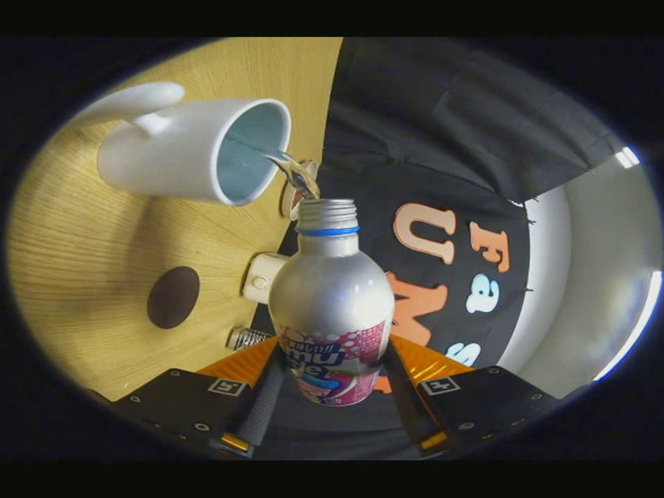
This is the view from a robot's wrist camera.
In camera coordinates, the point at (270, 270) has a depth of 45.3 cm.
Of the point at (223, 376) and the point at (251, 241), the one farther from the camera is the point at (251, 241).
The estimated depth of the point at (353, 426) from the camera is 63.4 cm.
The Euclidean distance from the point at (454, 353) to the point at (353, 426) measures 53.3 cm.
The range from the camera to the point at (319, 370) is 10.3 cm.
